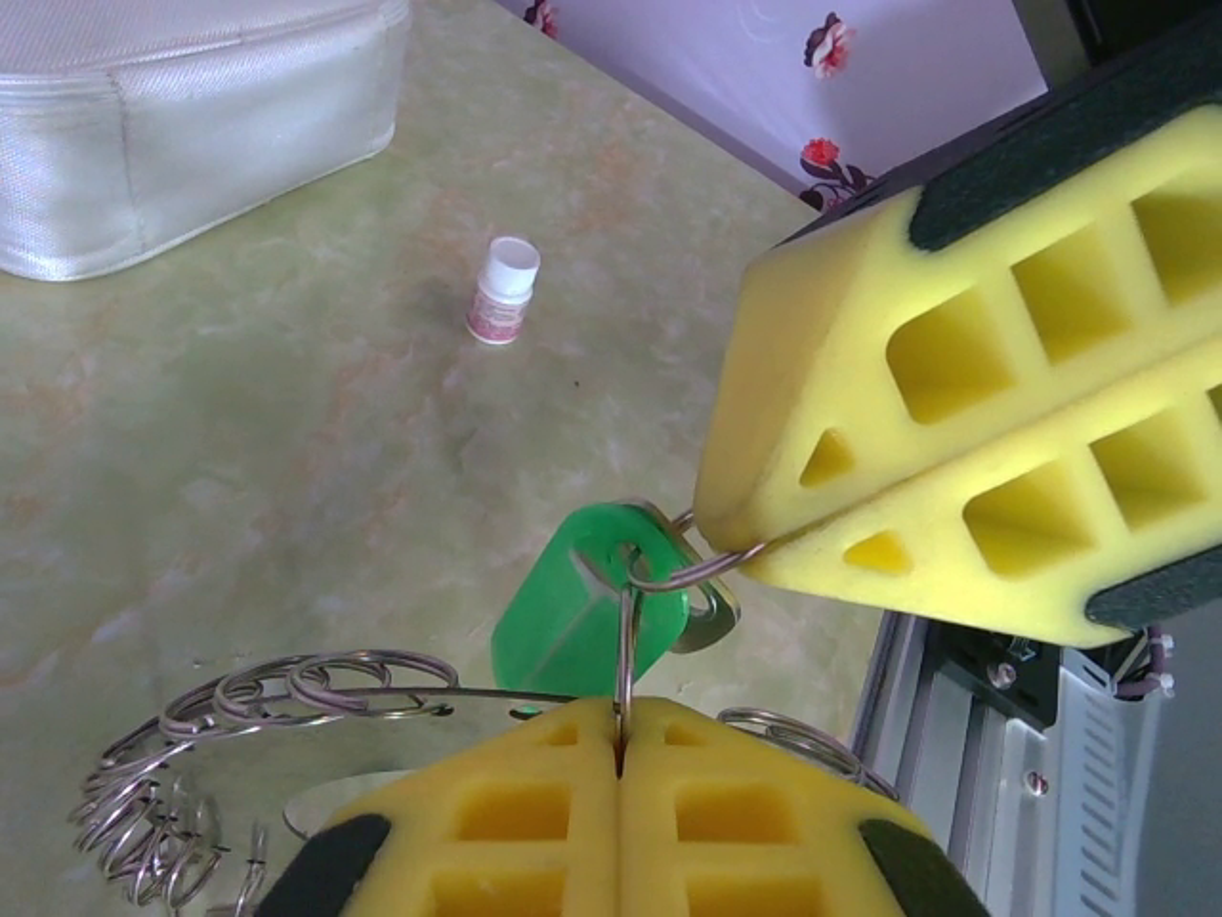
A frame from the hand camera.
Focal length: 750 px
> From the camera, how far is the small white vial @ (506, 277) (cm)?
36.4cm
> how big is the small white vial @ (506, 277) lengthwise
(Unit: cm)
5.5cm
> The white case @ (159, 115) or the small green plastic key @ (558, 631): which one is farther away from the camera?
The white case
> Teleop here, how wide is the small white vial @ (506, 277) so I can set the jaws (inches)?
1.0in
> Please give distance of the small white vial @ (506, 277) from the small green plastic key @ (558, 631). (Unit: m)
0.276m
